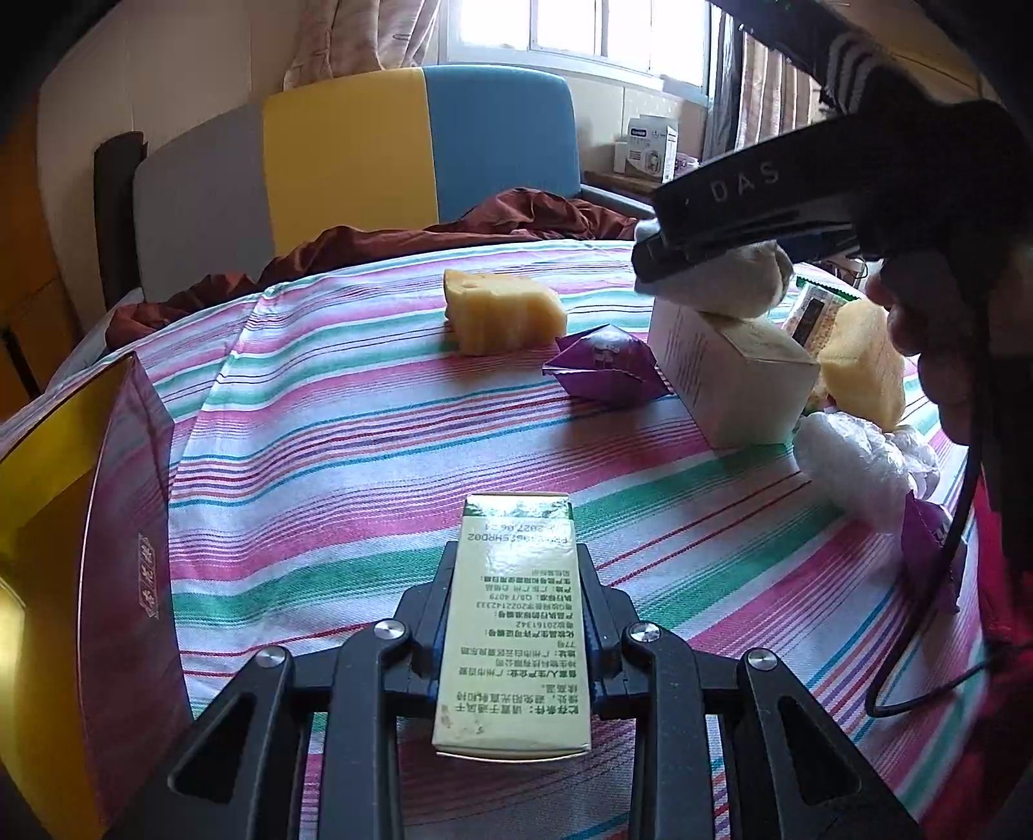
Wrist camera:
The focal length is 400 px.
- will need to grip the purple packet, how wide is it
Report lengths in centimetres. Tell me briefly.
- About 4.7 cm across.
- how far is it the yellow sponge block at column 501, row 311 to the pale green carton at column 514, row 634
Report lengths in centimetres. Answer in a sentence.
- I get 17.2 cm.
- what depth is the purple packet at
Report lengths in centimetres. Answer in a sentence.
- It's about 16.8 cm away.
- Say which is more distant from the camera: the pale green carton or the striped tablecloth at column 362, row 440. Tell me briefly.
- Farther: the striped tablecloth
